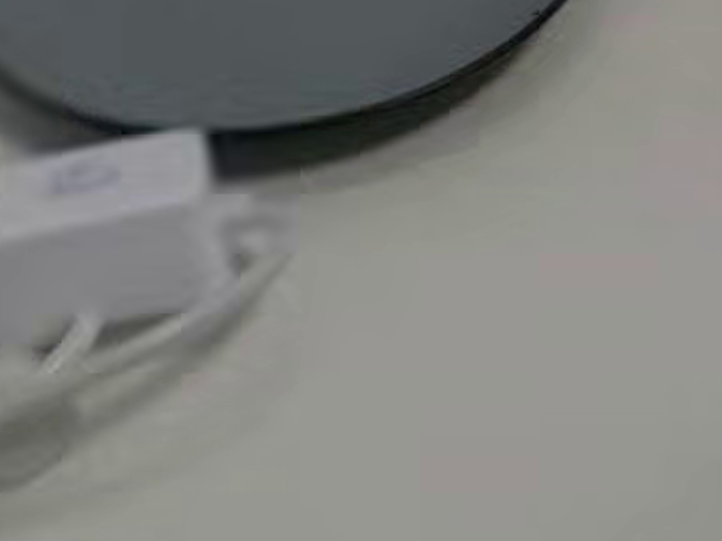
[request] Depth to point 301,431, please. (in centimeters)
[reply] 30.0 centimeters.
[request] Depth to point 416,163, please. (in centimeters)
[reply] 36.1 centimeters.
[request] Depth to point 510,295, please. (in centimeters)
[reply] 32.3 centimeters.
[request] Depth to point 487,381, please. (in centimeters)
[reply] 30.4 centimeters.
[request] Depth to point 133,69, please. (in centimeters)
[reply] 38.8 centimeters.
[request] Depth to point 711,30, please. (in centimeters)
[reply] 38.7 centimeters.
